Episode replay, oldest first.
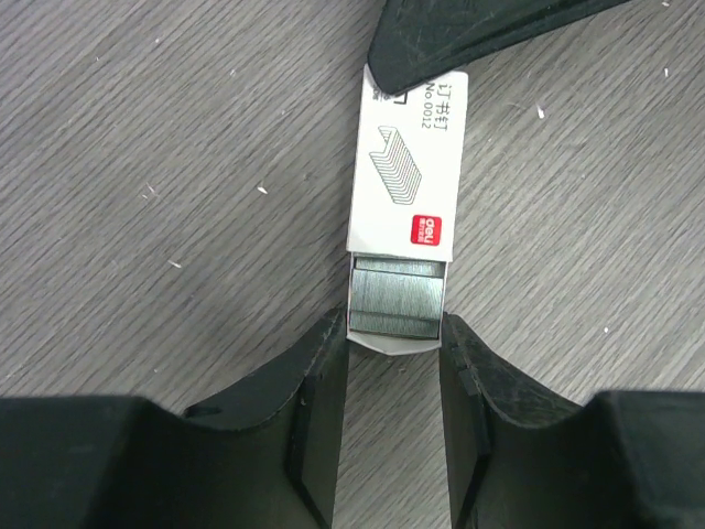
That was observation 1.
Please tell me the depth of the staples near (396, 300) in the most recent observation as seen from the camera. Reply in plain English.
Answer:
The range from the camera to the staples near (396, 300) in the most recent observation is 13.6 cm.
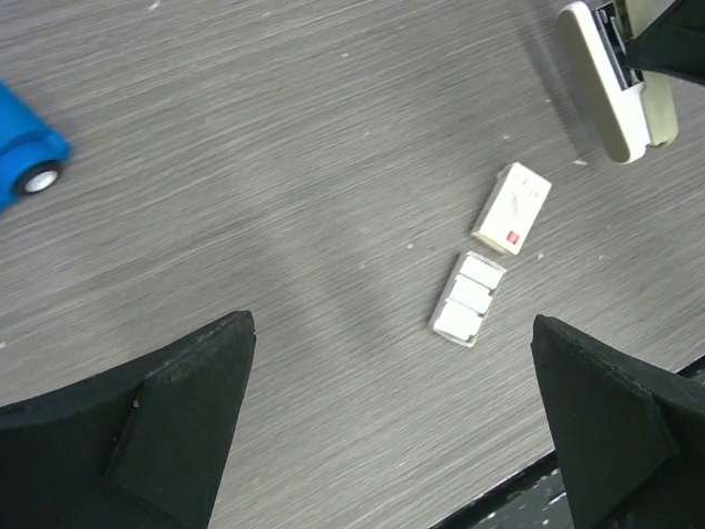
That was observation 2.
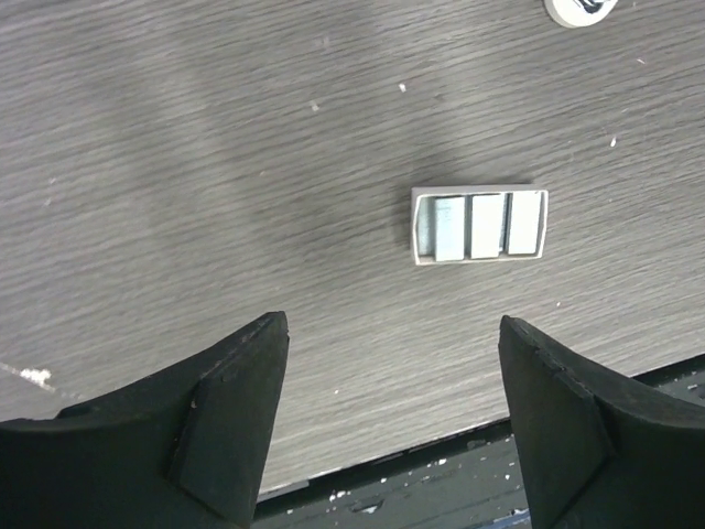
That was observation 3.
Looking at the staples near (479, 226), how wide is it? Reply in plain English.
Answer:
In reality, the staples near (479, 226) is 3.2 cm wide.
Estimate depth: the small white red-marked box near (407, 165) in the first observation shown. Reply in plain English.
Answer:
The camera is separated from the small white red-marked box near (407, 165) in the first observation shown by 13.5 cm.
